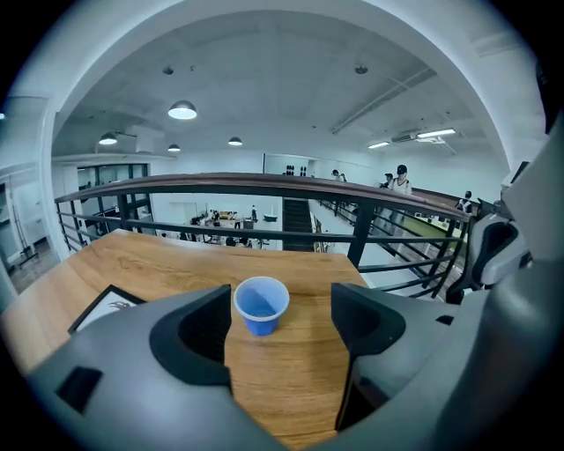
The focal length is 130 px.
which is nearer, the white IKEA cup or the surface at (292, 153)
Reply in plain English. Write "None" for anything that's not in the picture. None
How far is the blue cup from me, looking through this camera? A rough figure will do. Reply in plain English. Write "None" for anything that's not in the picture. 0.2 meters from the camera.
